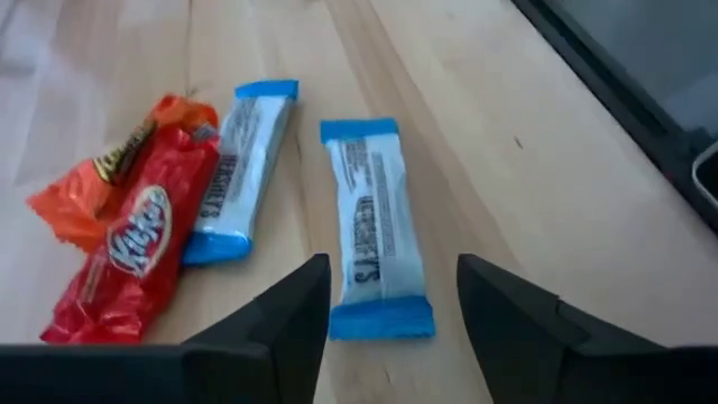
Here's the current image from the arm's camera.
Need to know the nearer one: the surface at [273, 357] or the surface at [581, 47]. the surface at [273, 357]
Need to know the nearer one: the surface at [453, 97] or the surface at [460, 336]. the surface at [460, 336]
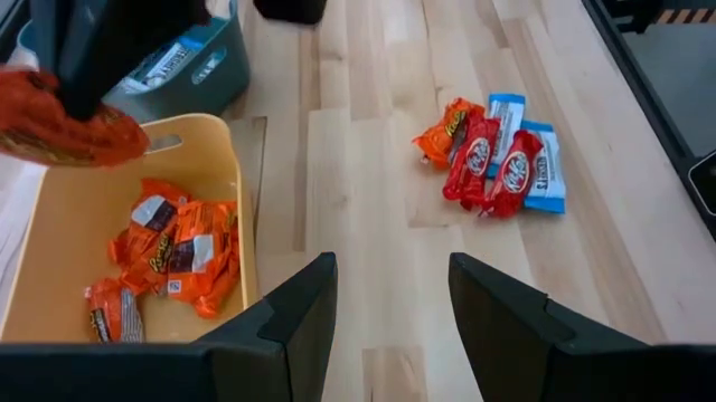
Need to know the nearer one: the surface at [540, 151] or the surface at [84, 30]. the surface at [84, 30]
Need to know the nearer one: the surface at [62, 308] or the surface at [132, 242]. the surface at [62, 308]
